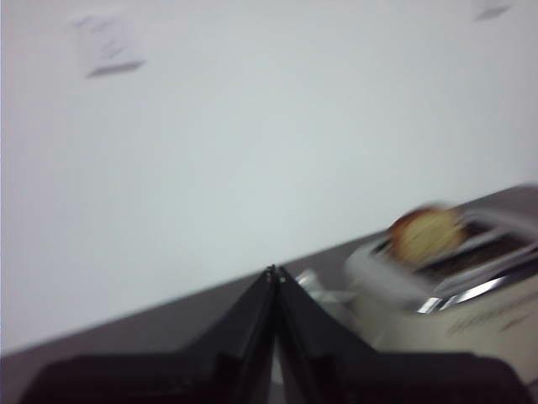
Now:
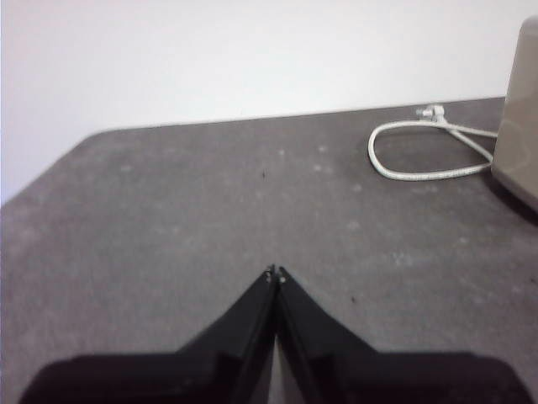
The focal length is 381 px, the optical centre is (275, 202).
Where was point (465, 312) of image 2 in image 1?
out of view
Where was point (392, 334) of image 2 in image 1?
out of view
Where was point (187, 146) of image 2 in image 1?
hidden
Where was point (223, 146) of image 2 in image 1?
hidden
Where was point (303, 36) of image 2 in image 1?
[182, 235]
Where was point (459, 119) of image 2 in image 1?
[329, 280]
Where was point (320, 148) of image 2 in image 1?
hidden
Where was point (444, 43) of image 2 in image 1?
[301, 214]
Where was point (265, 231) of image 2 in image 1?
out of view
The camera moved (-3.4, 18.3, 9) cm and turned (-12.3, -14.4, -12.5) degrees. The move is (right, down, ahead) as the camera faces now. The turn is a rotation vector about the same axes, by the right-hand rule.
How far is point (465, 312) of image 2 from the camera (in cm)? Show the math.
In image 1: out of view, so can't triangulate
Depth by eye ≈ 28.9 cm
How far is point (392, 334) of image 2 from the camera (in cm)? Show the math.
In image 1: out of view, so can't triangulate
Depth by eye ≈ 27.6 cm
